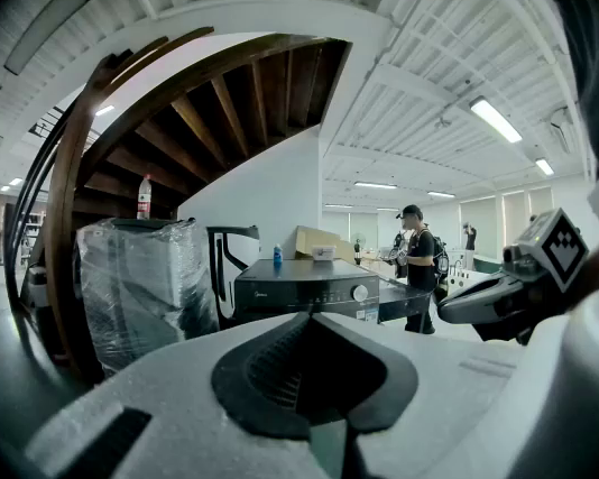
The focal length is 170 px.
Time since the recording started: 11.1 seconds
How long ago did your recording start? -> My recording started 11.1 seconds ago.
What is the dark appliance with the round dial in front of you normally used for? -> washing clothes
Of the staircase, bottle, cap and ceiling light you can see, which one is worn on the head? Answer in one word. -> cap
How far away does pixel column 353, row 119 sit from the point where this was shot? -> 2.02 m
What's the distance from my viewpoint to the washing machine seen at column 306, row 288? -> 0.63 m
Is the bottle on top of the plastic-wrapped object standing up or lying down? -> standing up
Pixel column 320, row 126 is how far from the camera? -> 2.01 m
